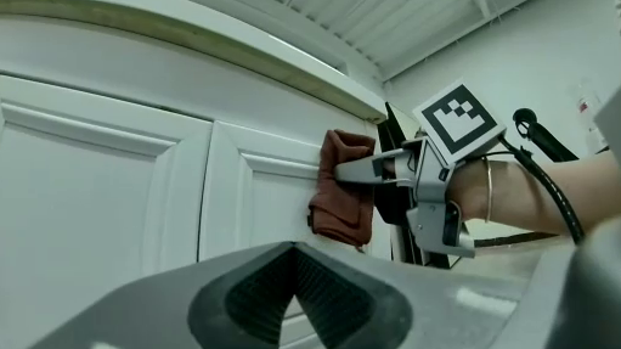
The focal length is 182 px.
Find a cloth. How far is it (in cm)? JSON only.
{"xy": [343, 197], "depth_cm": 21.9}
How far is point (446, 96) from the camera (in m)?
0.131
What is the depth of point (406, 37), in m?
2.133
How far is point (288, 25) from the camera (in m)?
1.990
